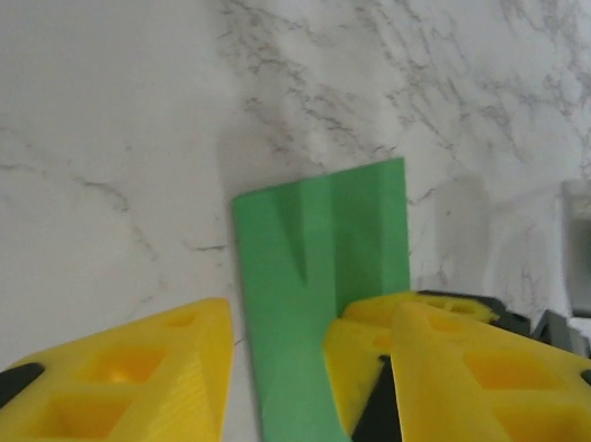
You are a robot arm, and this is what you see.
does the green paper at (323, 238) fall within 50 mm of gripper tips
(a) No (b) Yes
(a)
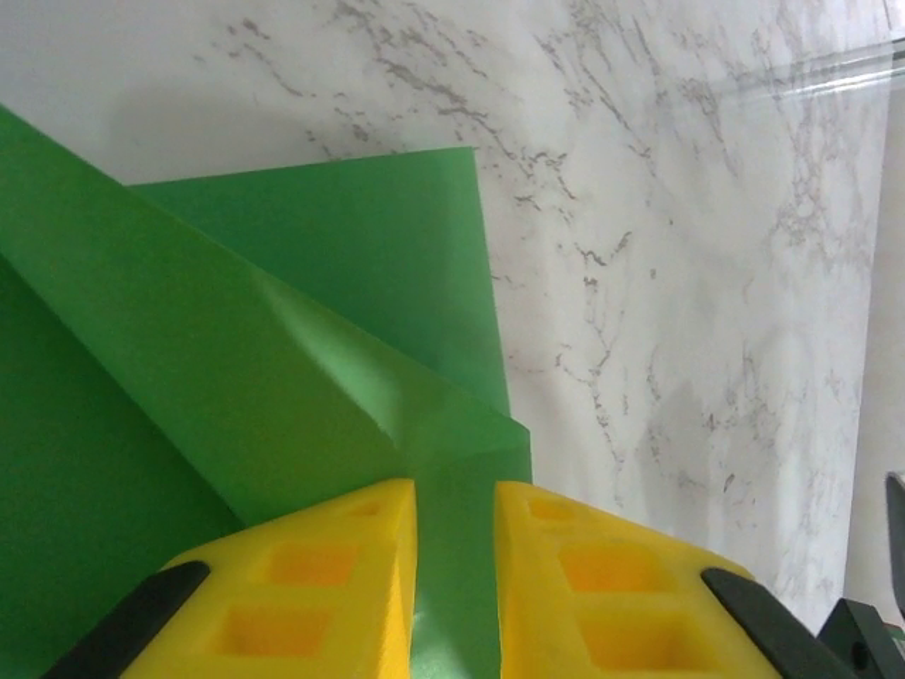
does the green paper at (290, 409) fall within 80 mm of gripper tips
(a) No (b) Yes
(b)
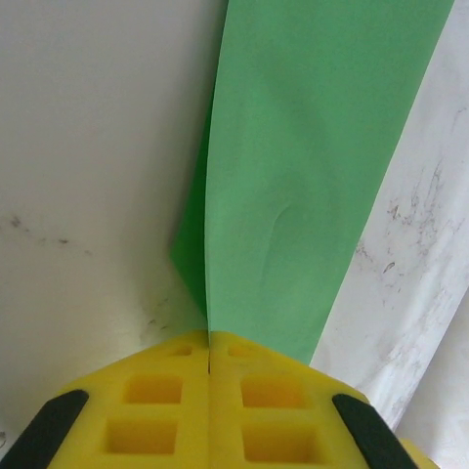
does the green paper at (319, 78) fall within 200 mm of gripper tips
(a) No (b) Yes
(b)
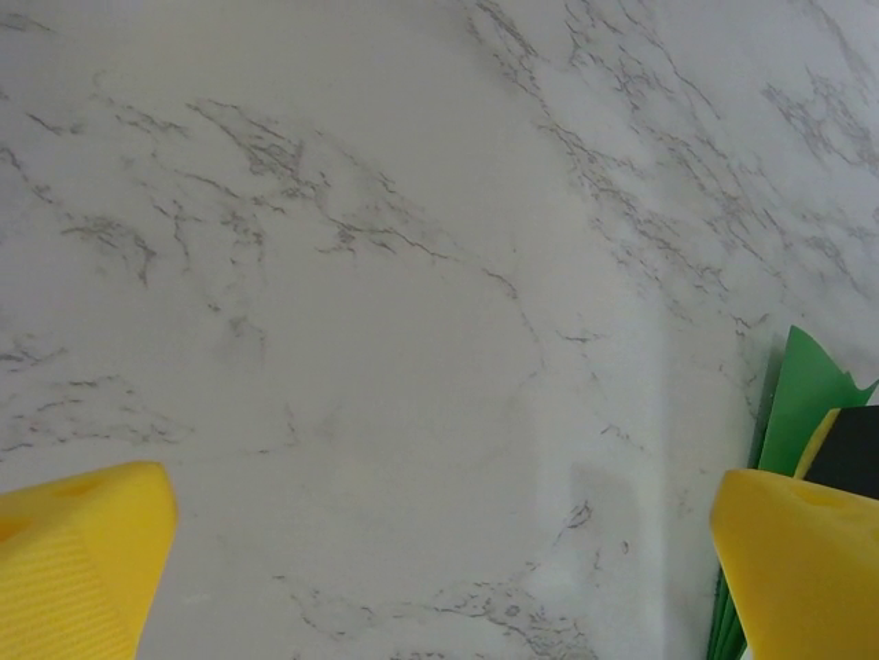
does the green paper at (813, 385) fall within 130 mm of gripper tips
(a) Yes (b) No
(b)
